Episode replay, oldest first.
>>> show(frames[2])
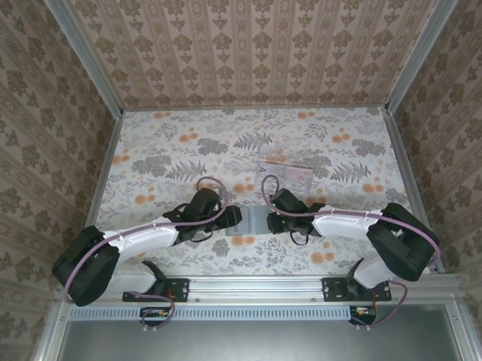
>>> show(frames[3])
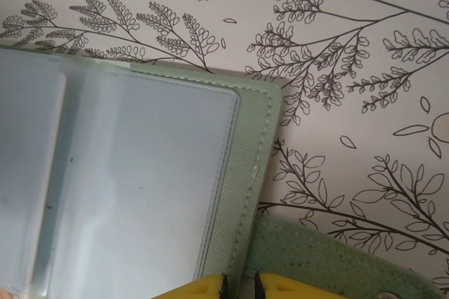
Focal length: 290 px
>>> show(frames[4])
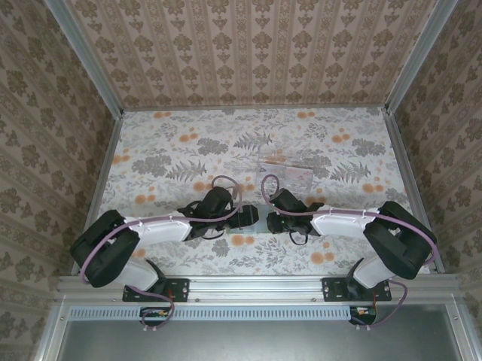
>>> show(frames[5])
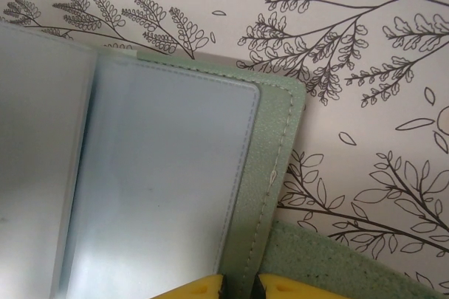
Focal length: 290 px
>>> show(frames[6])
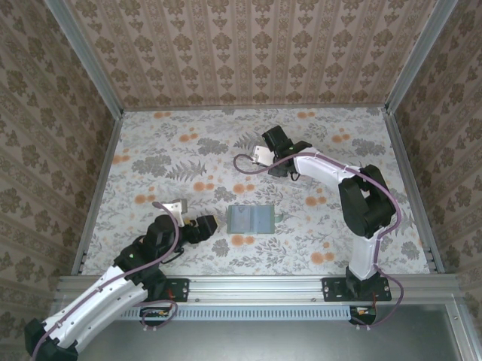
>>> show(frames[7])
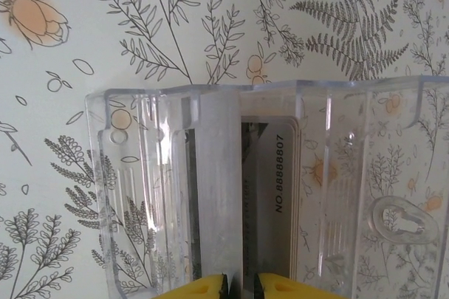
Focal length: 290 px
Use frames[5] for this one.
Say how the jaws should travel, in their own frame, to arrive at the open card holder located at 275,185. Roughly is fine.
0.01 meters right; 0.03 meters up; 0.01 meters forward
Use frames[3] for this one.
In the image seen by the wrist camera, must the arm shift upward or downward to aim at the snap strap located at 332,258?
up
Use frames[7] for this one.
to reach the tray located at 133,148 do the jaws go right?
no
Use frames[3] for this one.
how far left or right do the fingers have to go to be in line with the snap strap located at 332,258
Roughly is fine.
0.03 meters right
